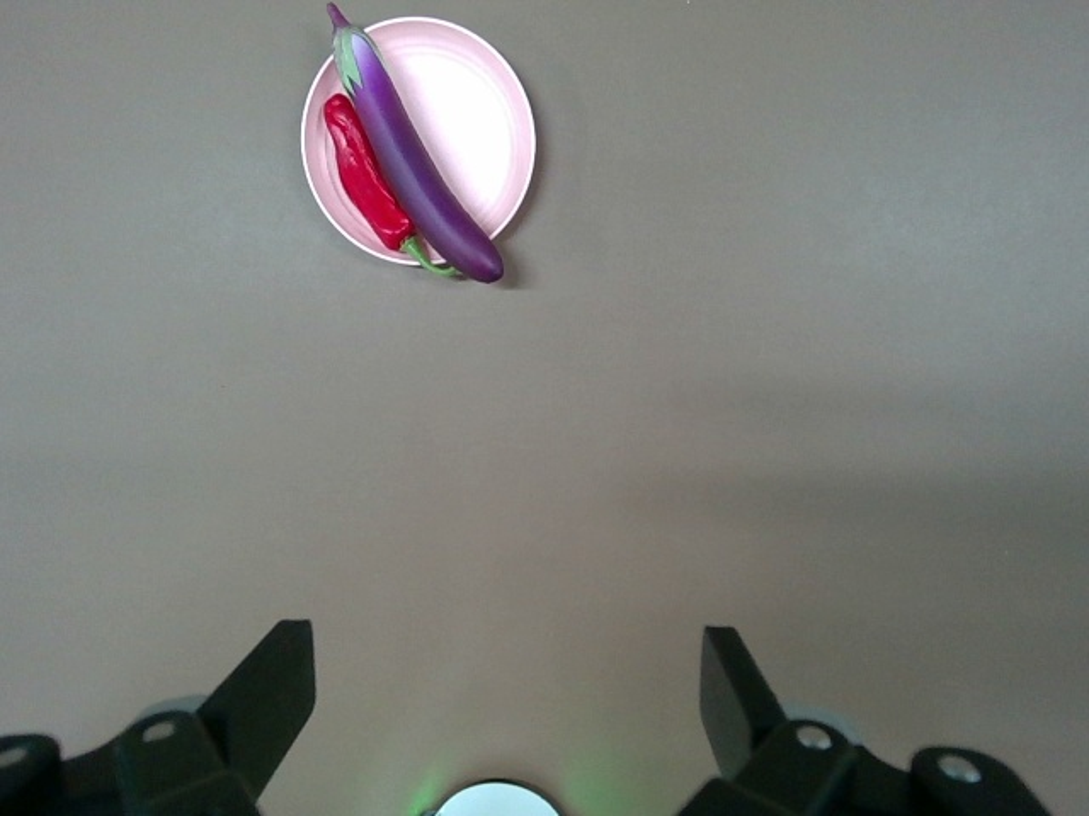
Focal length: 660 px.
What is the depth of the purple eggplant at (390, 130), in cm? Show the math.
True size ≈ 22.1 cm
Endpoints: (333, 35), (480, 282)
Size in pixels = √((480 − 333)² + (282 − 35)²) = 287 px
Depth = focal length × true size ÷ size in pixels = 660 × 22.1 ÷ 287 = 50.8 cm
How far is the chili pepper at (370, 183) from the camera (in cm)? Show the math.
True size ≈ 15.5 cm
Endpoints: (323, 108), (424, 268)
Size in pixels = √((424 − 323)² + (268 − 108)²) = 189 px
Depth = focal length × true size ÷ size in pixels = 660 × 15.5 ÷ 189 = 54.1 cm
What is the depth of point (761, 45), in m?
0.548
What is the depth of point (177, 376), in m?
0.618
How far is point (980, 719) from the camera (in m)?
0.656
